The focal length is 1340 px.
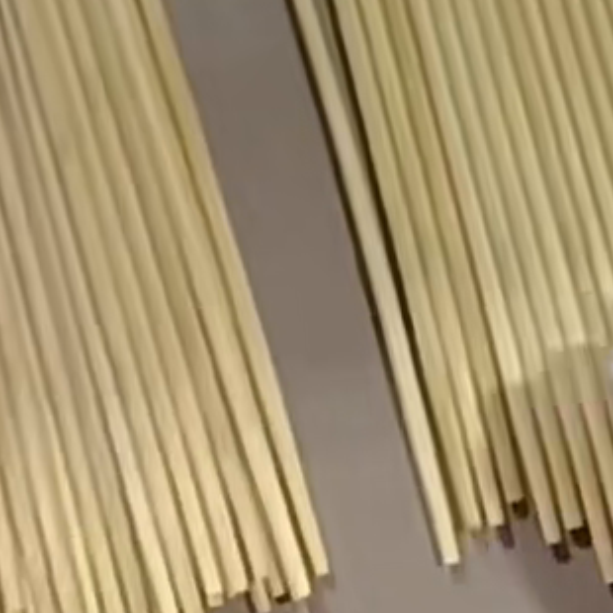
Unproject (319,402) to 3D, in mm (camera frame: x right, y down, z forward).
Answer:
(3, 25, 347)

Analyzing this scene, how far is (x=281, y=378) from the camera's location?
348mm

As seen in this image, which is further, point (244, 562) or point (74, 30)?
point (74, 30)

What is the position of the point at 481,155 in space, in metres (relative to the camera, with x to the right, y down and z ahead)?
(0.047, -0.041, 0.357)

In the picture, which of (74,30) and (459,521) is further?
(74,30)

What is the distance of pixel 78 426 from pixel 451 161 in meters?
0.119

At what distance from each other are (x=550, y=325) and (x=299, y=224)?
0.072 metres

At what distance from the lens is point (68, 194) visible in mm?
361

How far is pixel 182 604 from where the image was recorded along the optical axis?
0.334 m

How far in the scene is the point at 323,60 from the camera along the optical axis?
370 mm

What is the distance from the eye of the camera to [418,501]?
33.9 centimetres

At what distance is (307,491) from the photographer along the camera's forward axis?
342 millimetres

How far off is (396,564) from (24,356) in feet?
0.355

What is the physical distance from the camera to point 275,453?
1.125 feet

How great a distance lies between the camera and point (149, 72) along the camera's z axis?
37.2 centimetres

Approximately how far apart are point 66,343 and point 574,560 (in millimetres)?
140

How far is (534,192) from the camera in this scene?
35.3 centimetres

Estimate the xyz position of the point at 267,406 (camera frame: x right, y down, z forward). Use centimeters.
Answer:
(-1.0, 2.6, 34.6)

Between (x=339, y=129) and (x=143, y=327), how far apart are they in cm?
7.5
